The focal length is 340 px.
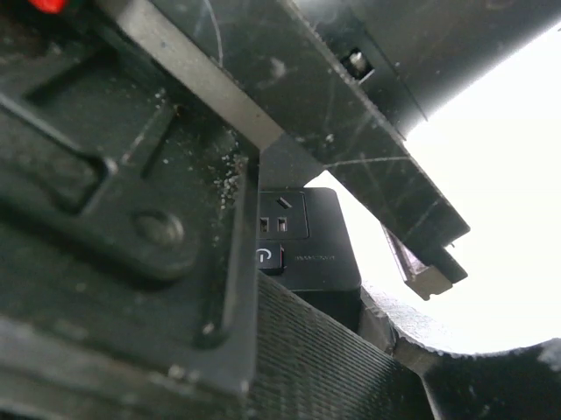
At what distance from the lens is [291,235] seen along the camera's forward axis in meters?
0.104

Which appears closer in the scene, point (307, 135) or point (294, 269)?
point (307, 135)

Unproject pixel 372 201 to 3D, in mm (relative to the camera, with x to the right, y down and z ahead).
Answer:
(14, -2, 55)

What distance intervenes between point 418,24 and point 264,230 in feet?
0.244

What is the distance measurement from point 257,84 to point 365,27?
0.018 meters

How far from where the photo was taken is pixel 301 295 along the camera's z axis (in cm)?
9.1

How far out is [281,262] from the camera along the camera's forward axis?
0.313 feet

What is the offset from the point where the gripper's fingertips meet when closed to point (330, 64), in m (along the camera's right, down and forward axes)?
(0.014, -0.043, -0.107)

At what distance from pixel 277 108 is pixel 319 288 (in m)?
0.059

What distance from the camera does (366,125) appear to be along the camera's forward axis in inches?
1.84

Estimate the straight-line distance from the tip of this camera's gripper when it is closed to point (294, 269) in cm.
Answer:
5.4

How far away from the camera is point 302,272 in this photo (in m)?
0.095

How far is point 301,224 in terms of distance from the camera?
0.108 m

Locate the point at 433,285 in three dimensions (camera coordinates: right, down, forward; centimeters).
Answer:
(3.0, 1.5, 7.0)

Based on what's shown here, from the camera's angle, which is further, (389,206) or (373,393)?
(389,206)

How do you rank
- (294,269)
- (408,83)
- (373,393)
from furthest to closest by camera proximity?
(294,269)
(408,83)
(373,393)

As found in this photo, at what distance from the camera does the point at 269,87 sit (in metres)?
0.043

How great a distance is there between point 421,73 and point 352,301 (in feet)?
0.204

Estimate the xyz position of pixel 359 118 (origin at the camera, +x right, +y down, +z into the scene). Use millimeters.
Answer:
(10, -13, 46)

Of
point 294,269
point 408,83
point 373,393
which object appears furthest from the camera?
point 294,269

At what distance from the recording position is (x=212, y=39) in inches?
1.54

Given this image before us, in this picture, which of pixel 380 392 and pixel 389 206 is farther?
pixel 389 206

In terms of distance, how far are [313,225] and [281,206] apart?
0.040 ft

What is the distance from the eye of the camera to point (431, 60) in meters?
0.050

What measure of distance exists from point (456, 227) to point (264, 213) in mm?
62
